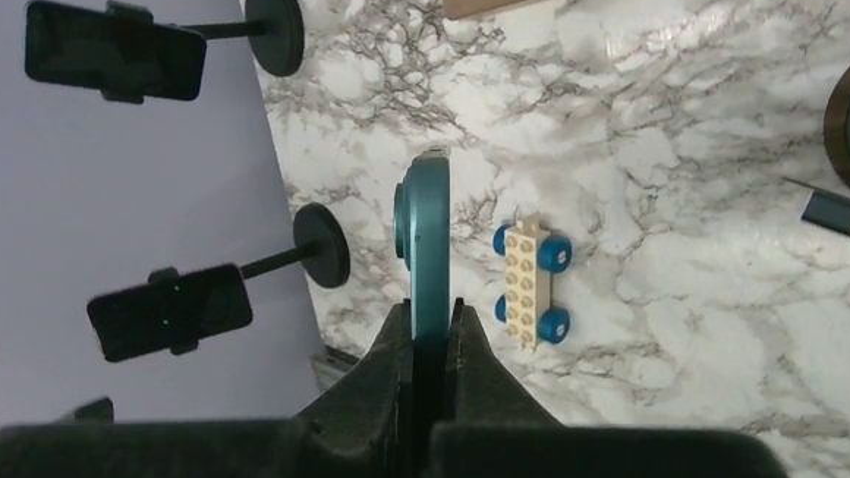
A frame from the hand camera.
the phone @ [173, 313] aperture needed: 7 centimetres.
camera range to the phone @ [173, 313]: 57 centimetres.
